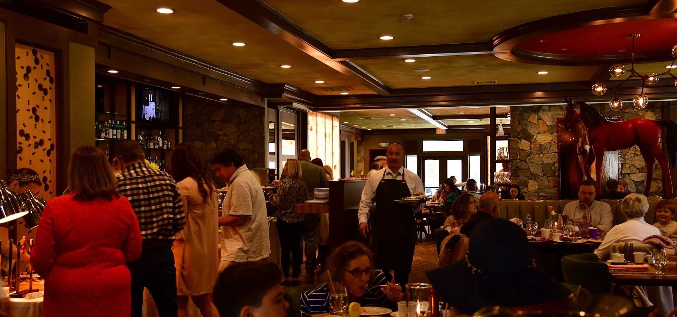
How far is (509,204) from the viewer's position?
319 inches

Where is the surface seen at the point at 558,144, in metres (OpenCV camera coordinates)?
(4.52, -0.29, 11.40)

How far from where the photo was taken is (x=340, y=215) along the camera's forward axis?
6.39m

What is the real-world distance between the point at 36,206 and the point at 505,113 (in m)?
13.9

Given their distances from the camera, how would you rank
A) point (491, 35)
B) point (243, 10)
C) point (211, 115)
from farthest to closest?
point (211, 115)
point (491, 35)
point (243, 10)

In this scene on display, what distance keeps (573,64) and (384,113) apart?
7852 millimetres

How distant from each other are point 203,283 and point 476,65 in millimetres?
5834

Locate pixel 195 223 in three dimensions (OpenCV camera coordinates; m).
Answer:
(-1.06, 0.48, 4.10)

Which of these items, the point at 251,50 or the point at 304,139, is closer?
the point at 251,50

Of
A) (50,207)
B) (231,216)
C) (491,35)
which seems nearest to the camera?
(50,207)

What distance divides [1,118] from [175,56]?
11.4 feet

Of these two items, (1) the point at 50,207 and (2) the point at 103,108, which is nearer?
(1) the point at 50,207

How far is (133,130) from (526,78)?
6.80 metres

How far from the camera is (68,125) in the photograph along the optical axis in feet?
16.0

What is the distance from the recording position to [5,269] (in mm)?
3371

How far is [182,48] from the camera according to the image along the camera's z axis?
23.8 ft

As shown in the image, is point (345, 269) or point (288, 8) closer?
point (345, 269)

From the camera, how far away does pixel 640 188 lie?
11406 mm

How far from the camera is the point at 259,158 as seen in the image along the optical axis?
411 inches

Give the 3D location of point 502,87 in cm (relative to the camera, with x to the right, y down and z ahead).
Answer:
(319, -138, 1074)

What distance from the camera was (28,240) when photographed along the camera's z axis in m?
3.54

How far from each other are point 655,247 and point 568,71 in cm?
532

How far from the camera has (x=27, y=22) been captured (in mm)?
4461
